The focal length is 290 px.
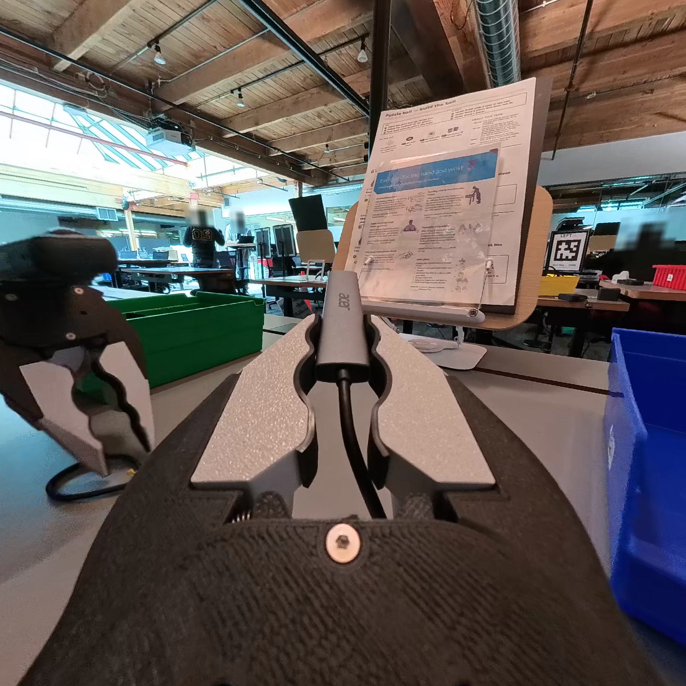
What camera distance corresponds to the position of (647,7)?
2.647 metres

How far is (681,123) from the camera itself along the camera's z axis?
4.708 metres

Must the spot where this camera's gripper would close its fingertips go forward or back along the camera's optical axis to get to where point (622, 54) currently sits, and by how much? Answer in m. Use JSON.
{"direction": "forward", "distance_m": 3.399}

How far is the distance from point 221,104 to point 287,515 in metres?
6.774

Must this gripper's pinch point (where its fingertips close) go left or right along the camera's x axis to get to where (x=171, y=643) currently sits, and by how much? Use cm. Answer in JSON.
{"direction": "left", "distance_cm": 2.4}

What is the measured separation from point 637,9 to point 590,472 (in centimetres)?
475.7

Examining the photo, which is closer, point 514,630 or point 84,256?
point 514,630

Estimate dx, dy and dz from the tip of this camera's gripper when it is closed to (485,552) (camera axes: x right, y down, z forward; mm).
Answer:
(24, 50, -104)

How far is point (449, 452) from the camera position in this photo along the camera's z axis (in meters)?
0.069

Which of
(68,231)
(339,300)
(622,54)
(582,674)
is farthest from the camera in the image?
(622,54)

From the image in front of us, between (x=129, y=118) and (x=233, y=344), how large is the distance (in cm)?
608.6

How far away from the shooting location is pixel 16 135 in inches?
170.51

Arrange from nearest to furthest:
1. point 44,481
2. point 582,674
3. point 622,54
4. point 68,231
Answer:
point 582,674 → point 68,231 → point 44,481 → point 622,54

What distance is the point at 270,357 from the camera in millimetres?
101

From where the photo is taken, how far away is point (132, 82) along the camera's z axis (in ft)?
14.300

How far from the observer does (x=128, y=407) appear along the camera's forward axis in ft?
0.829

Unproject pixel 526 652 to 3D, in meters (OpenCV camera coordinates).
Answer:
(0.025, 0.042, 0.039)

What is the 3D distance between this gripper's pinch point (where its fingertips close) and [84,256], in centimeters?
17.2

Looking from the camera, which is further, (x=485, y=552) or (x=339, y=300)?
(x=339, y=300)

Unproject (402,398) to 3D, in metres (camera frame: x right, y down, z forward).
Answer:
(0.017, 0.016, 0.084)

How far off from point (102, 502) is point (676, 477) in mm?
461

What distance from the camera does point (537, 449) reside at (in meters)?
0.281

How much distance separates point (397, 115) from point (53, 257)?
67.0 centimetres

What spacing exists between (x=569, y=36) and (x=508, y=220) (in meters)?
4.393

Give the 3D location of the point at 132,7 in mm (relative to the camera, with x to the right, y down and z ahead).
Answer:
(-1990, -3171, 2719)

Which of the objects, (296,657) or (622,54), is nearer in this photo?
(296,657)

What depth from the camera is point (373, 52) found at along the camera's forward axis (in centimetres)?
80.4
